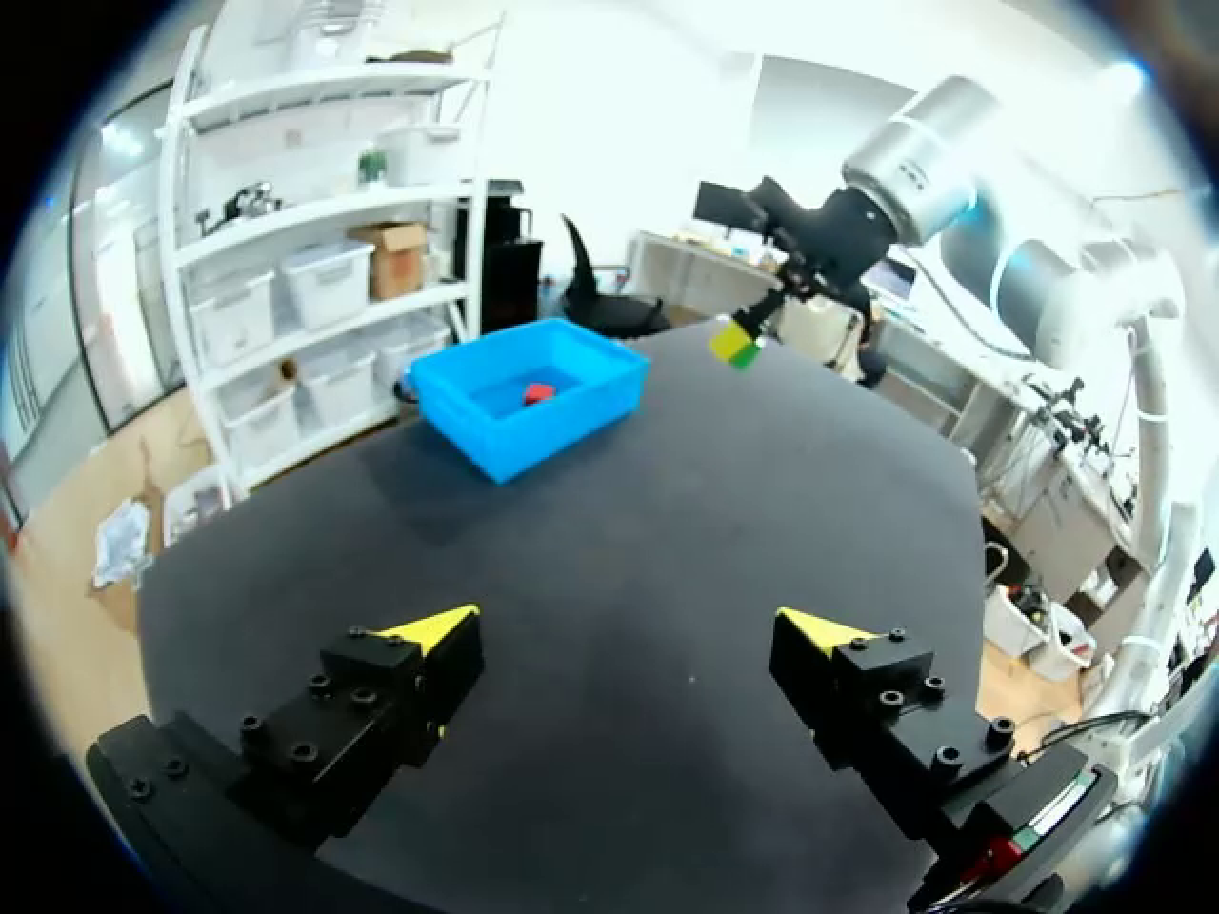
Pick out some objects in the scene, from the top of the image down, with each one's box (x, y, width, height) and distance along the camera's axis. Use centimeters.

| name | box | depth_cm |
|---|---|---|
| black computer monitor | [693, 183, 71, 51] | 267.5 |
| black office chair | [562, 215, 108, 124] | 159.4 |
| brown cardboard box | [349, 223, 78, 76] | 107.5 |
| white desk | [627, 230, 150, 86] | 307.0 |
| white storage bin | [280, 240, 93, 89] | 88.3 |
| white storage bin | [366, 312, 85, 76] | 132.4 |
| blue plastic bin | [404, 318, 245, 166] | 47.2 |
| white storage bin | [299, 335, 80, 92] | 112.8 |
| white metal shelf | [240, 400, 160, 89] | 114.5 |

